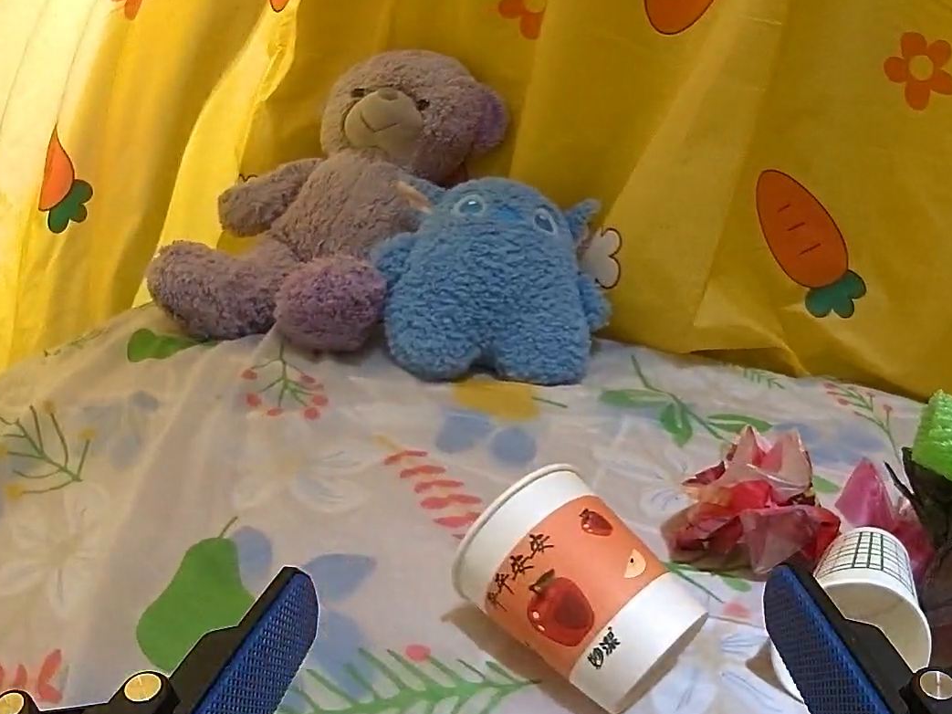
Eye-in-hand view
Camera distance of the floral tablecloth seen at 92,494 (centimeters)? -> 23.0 centimeters from the camera.
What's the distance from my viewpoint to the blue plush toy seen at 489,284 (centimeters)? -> Around 41.2 centimeters.
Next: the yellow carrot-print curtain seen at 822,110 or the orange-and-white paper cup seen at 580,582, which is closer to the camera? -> I'd say the orange-and-white paper cup.
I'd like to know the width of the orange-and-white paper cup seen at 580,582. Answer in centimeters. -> Around 5.7 centimeters across.
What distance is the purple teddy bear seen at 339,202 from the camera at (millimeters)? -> I'd estimate 483 millimeters.
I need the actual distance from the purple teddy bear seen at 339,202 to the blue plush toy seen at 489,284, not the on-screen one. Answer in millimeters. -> About 202 millimeters.
